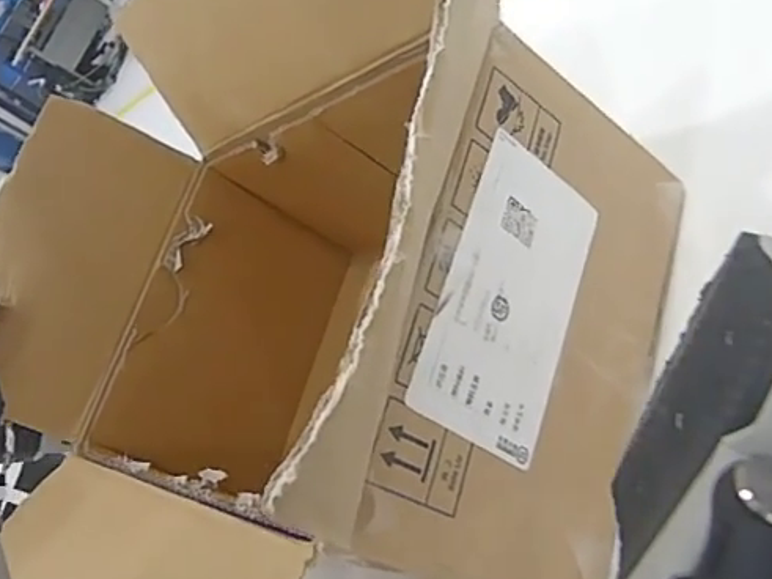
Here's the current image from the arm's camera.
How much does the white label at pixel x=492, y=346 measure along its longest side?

Approximately 12.3 cm

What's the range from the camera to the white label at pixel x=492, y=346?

Approximately 30.8 cm

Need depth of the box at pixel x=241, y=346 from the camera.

Approximately 57.7 cm

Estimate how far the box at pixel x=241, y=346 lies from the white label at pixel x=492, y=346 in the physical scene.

Approximately 30.5 cm

